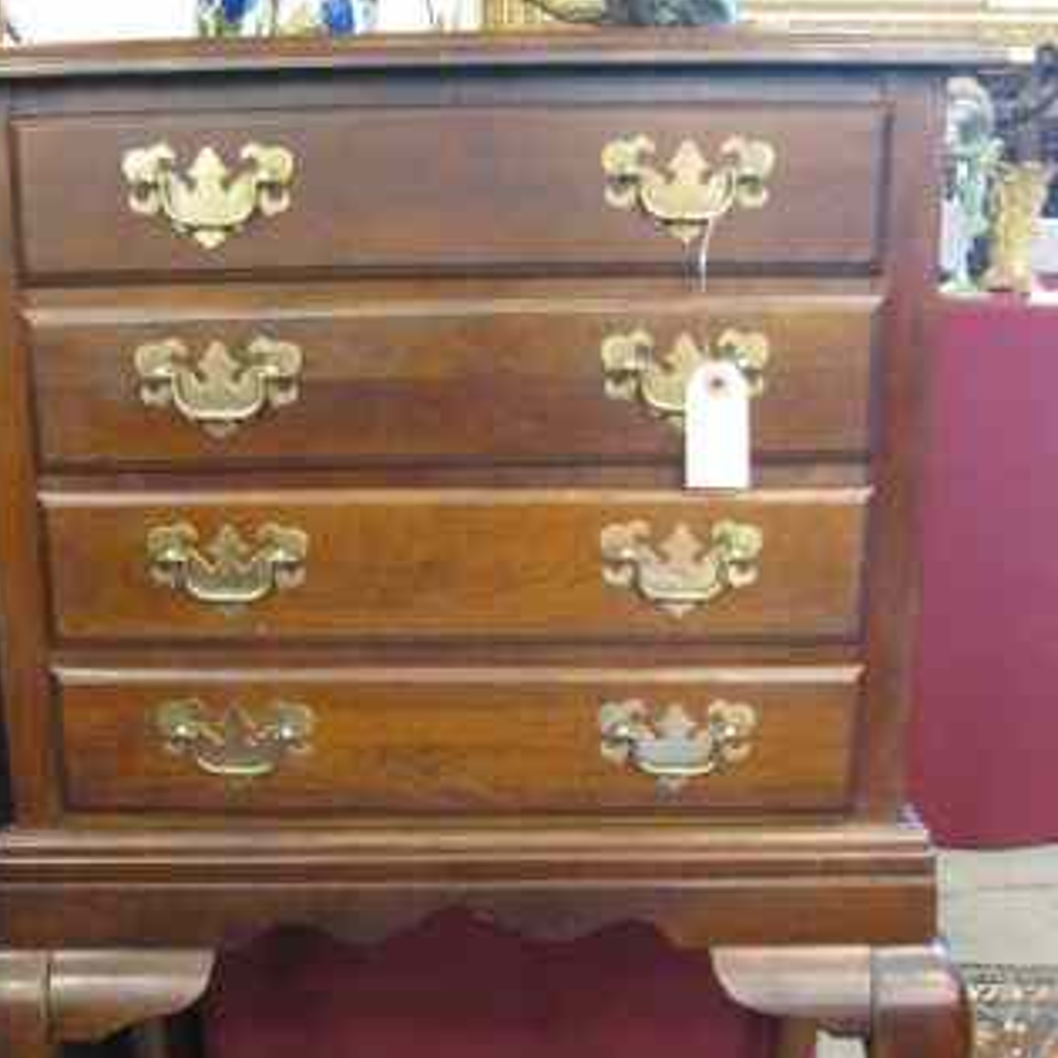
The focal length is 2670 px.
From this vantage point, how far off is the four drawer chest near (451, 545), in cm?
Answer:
Looks like 169.5 cm.
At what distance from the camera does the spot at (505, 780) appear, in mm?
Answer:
Somewhere near 1747 mm.
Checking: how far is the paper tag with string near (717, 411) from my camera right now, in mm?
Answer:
1649 mm.
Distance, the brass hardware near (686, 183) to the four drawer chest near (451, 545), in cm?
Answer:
Around 26.9 cm, point to point.
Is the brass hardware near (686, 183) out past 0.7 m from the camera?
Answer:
yes
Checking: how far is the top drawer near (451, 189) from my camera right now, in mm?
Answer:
1631 mm or so.
